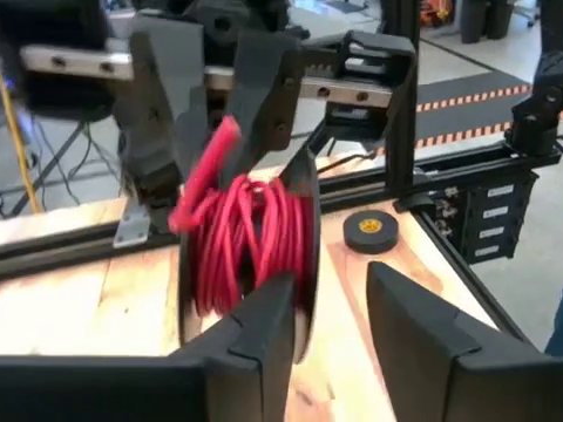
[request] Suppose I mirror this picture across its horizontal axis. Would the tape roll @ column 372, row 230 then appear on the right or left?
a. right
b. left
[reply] a. right
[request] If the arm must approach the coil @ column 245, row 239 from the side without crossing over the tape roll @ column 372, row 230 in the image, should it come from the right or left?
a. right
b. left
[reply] b. left
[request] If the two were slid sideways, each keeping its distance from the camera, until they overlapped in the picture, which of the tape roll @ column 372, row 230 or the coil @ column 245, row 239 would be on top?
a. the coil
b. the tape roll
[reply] a. the coil
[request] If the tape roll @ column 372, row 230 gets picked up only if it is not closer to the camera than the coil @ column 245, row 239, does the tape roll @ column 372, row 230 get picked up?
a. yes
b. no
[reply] a. yes
